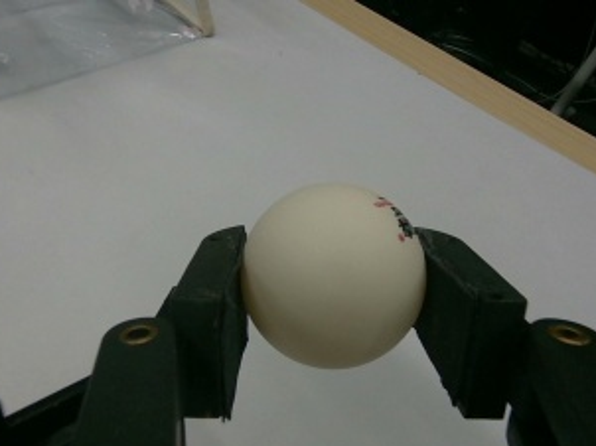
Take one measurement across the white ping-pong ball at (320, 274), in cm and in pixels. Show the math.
Real size: about 3.6 cm
Opposite edges: (243, 263), (422, 289)
Apparent size = sqrt((422 - 243)^2 + (289 - 263)^2) = 181 px
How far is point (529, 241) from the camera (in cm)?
25.8
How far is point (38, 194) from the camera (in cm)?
23.4
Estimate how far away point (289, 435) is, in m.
0.173
